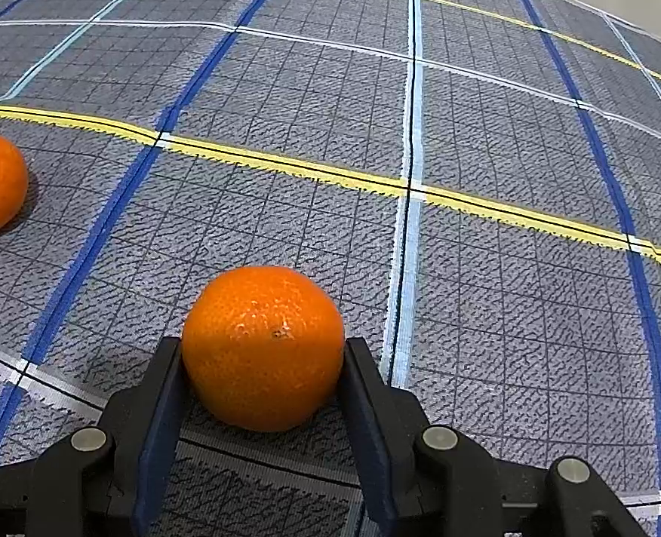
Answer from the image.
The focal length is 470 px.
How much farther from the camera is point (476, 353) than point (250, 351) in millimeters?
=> 39 mm
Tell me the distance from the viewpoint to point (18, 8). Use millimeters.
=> 255 mm
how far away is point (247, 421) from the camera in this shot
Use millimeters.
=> 104 mm
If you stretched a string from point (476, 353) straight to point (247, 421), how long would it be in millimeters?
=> 73 mm
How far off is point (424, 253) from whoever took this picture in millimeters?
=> 158 mm
